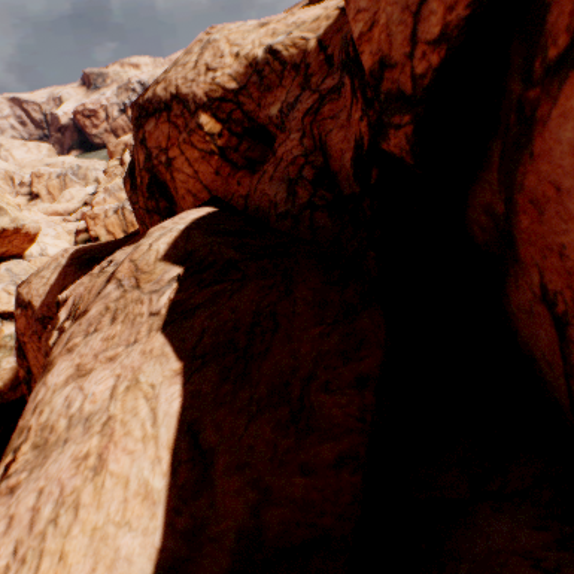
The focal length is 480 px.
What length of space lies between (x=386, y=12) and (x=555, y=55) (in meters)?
3.52

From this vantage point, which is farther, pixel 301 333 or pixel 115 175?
pixel 115 175

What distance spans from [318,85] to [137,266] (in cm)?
751

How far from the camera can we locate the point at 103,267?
58.0 feet

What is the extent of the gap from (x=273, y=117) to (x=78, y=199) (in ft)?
199

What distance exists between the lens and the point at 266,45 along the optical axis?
1591cm

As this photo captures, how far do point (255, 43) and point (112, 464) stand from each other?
1429 cm

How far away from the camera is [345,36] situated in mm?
12526

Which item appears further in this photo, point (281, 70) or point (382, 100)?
point (281, 70)

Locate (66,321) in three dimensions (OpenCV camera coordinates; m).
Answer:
(-7.12, 1.08, 14.91)

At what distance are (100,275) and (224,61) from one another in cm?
890

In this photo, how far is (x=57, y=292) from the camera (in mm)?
25254

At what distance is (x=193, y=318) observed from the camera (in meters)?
10.7

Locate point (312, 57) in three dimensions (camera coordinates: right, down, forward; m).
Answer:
(0.71, -7.06, 14.38)

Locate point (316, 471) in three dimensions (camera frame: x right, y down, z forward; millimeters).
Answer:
(442, 2990, 7966)

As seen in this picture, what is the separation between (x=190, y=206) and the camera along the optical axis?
18.7 metres

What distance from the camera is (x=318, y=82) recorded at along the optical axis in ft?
45.9

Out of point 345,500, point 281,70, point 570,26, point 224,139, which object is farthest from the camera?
point 224,139

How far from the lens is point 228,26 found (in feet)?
60.1

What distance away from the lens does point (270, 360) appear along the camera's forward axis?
914 centimetres

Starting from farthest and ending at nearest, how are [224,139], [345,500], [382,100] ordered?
[224,139]
[382,100]
[345,500]

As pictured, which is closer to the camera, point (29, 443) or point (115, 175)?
point (29, 443)

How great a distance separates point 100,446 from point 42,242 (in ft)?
175
